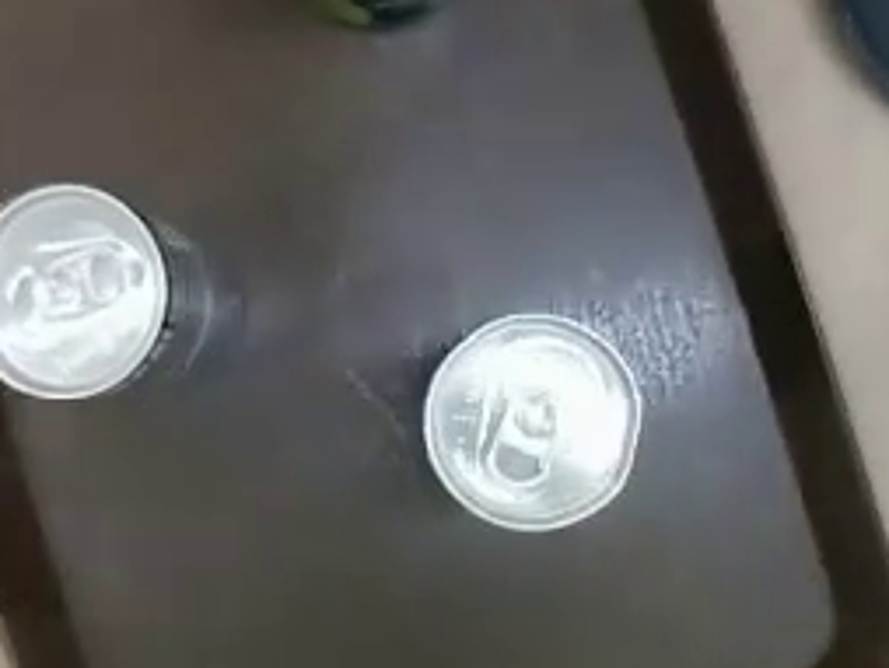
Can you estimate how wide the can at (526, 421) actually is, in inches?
2.0 in

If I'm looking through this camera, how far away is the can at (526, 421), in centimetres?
30.0 cm

